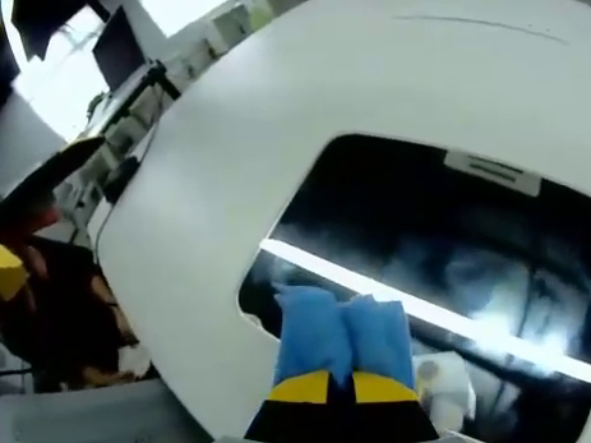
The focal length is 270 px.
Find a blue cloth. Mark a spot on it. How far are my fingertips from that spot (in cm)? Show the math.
Where the fingertips would meet: at (349, 362), depth ≈ 12.8 cm
Blue cloth: at (359, 335), depth ≈ 11.1 cm
Forward = object depth − fingertip depth = 11.1 − 12.8 = -1.7 cm
Right of the fingertips ≈ 0.2 cm
Down from the fingertips ≈ -2.0 cm
Straight-line distance = √(forward² + right² + down²) = √((-1.7)² + 0.2² + (-2.0)²) = 2.6 cm
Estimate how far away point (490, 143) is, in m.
0.157
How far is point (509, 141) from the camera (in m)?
0.152
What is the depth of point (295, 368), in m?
0.109
